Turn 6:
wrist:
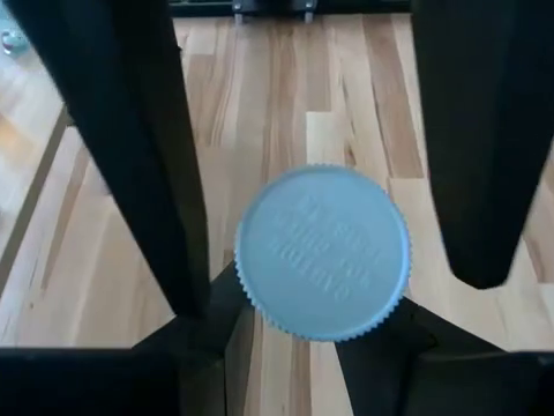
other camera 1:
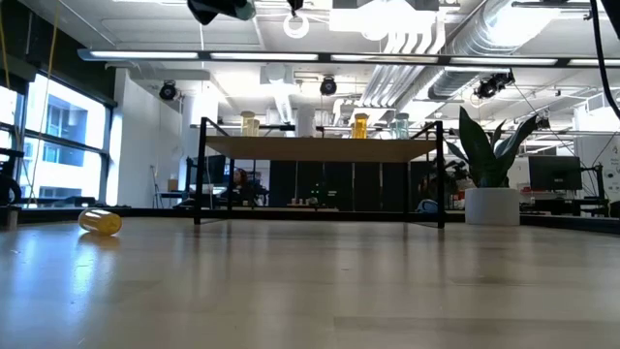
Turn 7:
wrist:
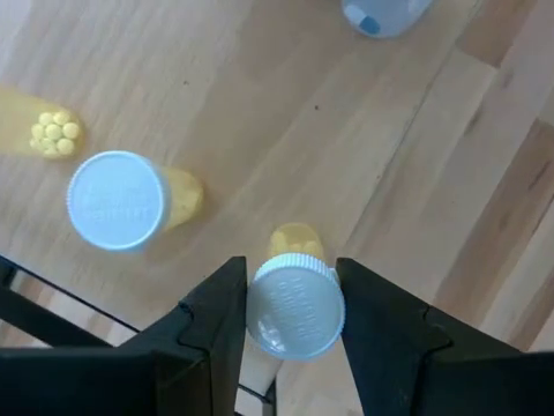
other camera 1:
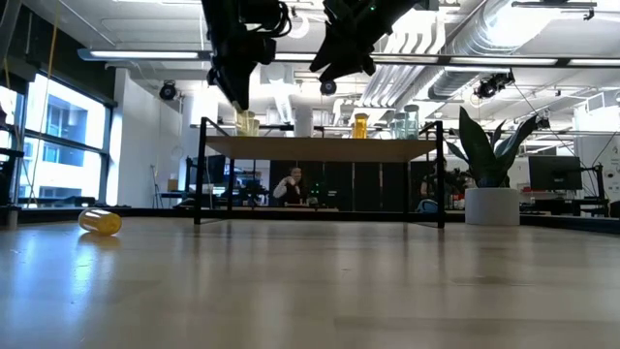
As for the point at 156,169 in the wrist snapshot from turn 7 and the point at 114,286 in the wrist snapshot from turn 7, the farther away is the point at 114,286 in the wrist snapshot from turn 7.
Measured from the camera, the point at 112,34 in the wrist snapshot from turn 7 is 6.0 inches away.
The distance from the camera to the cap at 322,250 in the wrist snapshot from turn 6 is 2.5 inches.
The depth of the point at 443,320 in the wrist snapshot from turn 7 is 2.7 inches.
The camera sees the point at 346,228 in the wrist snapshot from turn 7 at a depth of 6.1 inches.
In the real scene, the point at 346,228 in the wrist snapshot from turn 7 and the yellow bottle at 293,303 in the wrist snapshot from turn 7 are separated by 2.8 inches, point to point.
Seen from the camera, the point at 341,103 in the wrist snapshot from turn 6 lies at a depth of 19.3 inches.
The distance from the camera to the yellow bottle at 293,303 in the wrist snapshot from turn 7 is 3.5 inches.
